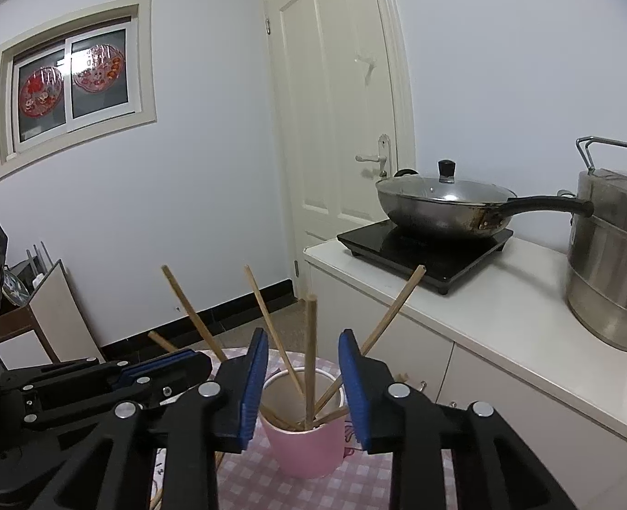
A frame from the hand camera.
Of the white counter at (510, 316) and the pink cup at (308, 440), the one with the larger depth is the white counter.
The camera is separated from the lidded wok at (446, 201) by 43.7 centimetres.
Between the spot at pixel (76, 158) and the spot at pixel (515, 125), the one that lies farther from the camera is the spot at pixel (76, 158).
Taking the pink checked tablecloth at (303, 509) as the reference, the black induction hob at (427, 242) is farther away by 34.0 centimetres.
